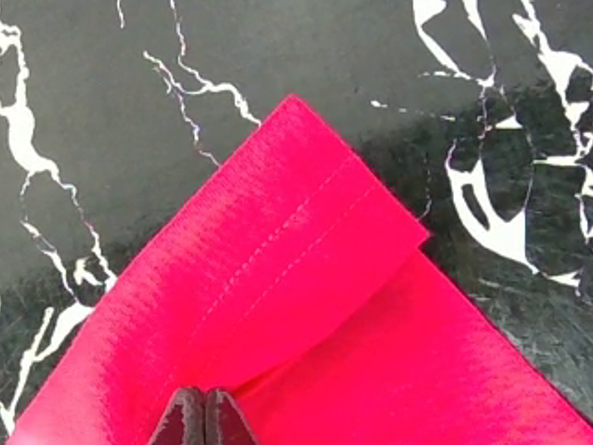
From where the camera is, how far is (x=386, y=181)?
0.171m

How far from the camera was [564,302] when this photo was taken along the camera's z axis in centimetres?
16.6

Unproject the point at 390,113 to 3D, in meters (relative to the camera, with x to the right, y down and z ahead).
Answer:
(0.021, -0.024, 0.172)

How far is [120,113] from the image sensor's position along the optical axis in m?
0.180

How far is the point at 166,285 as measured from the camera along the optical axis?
0.524 ft

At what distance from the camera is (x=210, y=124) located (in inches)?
6.97

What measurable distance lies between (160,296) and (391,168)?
0.061 metres

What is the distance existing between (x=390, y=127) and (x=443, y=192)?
1.9 cm

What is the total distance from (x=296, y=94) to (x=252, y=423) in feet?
0.258

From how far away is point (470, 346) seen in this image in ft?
0.546

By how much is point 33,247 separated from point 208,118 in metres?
0.056

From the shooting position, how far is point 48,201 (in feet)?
0.597

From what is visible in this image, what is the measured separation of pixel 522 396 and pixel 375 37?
8.8 centimetres

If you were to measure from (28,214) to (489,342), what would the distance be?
4.65 inches

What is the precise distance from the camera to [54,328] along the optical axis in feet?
0.593

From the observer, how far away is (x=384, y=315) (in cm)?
16.9

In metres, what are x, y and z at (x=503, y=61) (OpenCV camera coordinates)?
(0.045, -0.035, 0.169)

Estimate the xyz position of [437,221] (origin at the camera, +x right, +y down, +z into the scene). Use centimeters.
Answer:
(3.2, 0.0, 17.0)
